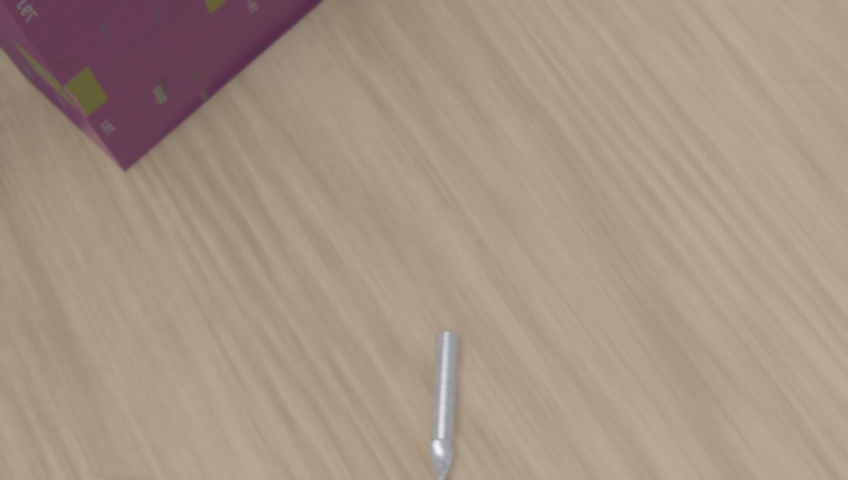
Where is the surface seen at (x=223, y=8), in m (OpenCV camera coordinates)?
(-0.067, -0.078, 0.295)

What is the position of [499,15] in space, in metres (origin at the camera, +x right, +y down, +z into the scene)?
(0.029, -0.087, 0.342)

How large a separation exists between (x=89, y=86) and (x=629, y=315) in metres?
0.19

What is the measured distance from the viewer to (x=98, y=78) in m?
0.27

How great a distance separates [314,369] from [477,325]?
0.186 feet

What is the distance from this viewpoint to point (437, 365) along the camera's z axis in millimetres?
287

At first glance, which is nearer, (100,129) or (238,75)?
(100,129)

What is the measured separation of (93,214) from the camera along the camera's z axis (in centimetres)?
31.1

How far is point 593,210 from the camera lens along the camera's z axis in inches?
12.38

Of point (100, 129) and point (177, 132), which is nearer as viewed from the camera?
point (100, 129)

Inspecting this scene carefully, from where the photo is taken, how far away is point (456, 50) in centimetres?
33.7

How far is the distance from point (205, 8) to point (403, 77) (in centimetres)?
7.9

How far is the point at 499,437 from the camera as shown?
0.29 metres

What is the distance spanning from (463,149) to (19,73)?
16.9cm

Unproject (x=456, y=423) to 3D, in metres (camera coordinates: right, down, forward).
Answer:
(0.011, 0.060, 0.287)

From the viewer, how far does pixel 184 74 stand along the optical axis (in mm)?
303

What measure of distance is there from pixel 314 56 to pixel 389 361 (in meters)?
0.12

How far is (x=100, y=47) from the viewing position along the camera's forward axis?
0.855 ft

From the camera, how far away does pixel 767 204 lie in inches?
12.45

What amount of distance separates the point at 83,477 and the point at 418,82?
17.9 centimetres

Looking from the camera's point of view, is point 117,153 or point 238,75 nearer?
point 117,153
